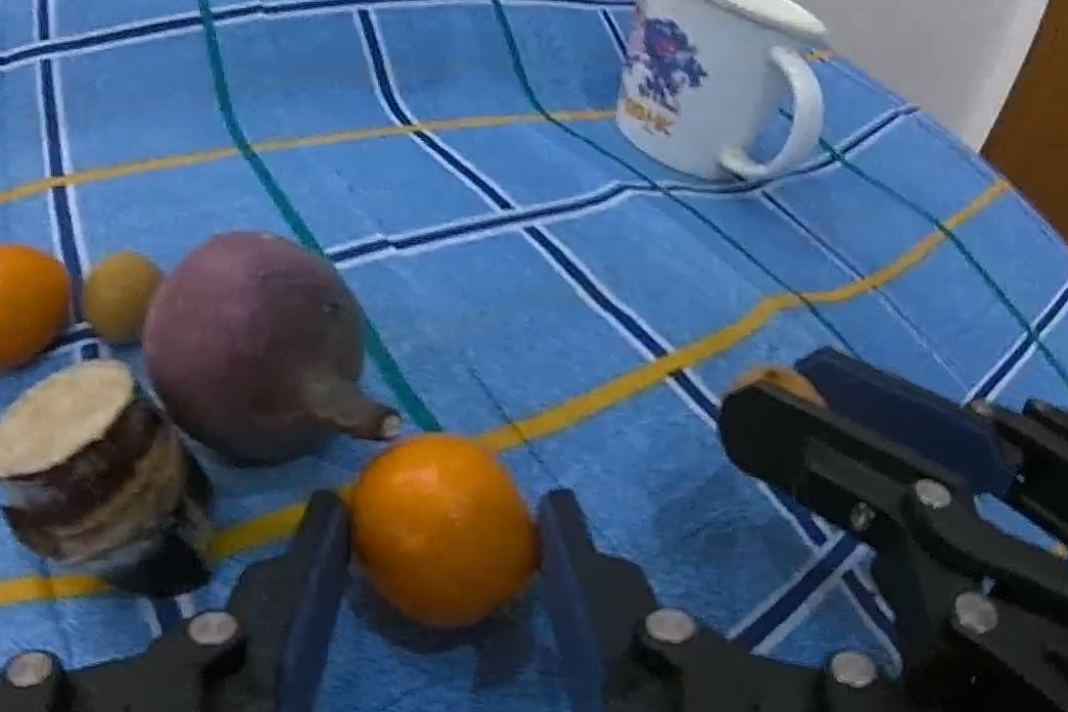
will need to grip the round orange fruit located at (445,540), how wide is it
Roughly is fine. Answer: 33 mm
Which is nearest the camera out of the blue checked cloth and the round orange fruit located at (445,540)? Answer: Should be the round orange fruit.
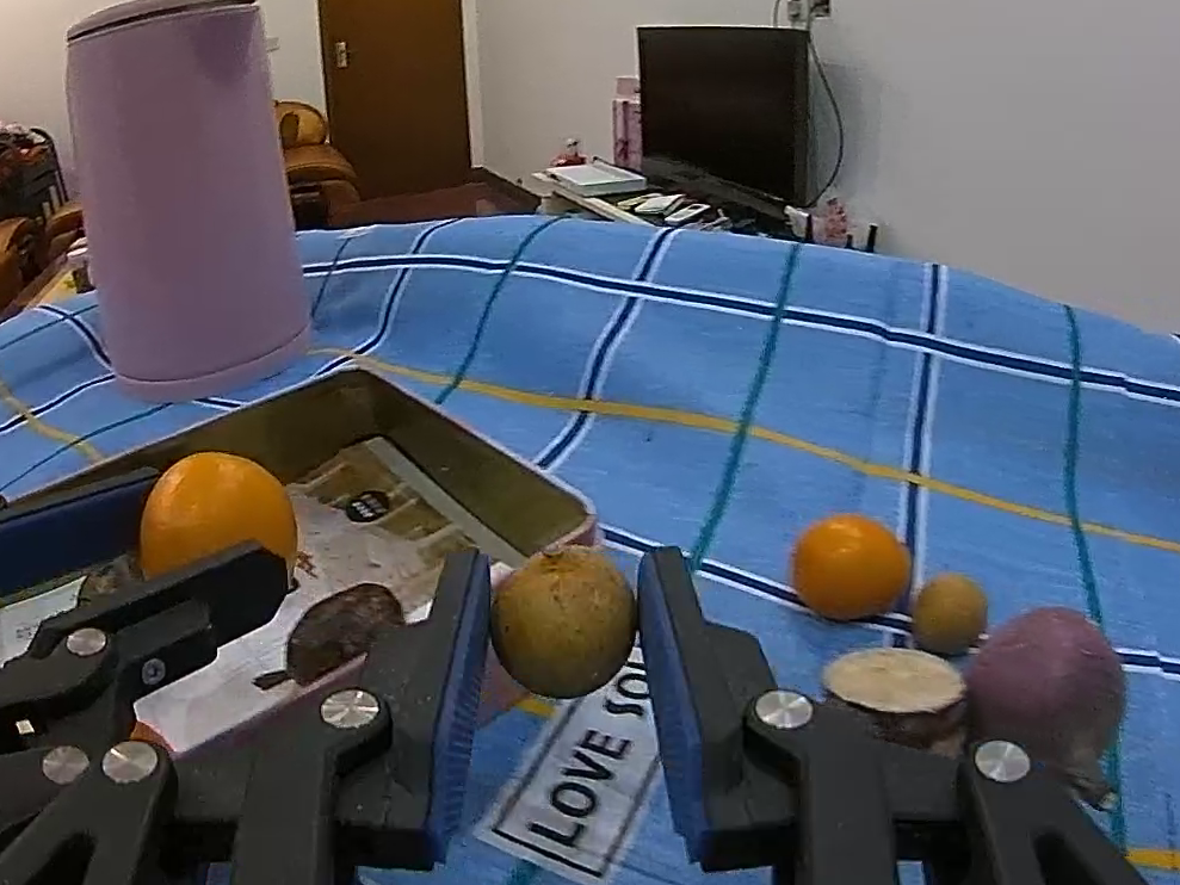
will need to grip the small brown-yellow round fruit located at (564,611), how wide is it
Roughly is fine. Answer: 25 mm
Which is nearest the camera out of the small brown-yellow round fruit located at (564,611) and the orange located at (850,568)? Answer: Should be the small brown-yellow round fruit.
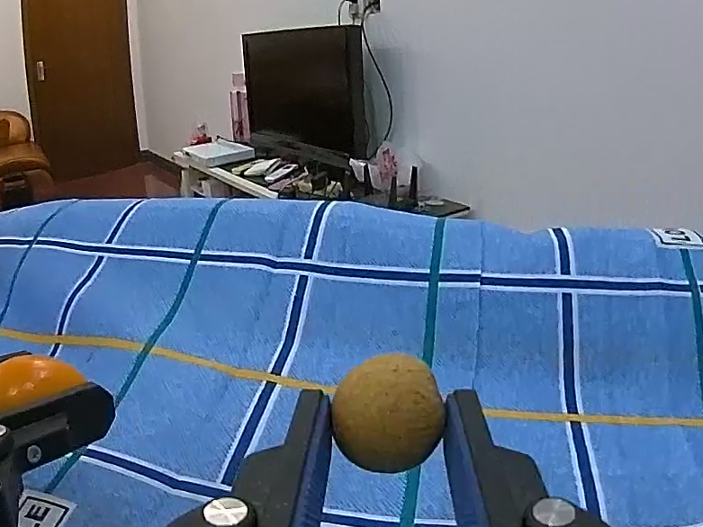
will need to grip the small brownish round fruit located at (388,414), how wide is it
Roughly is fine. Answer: 24 mm
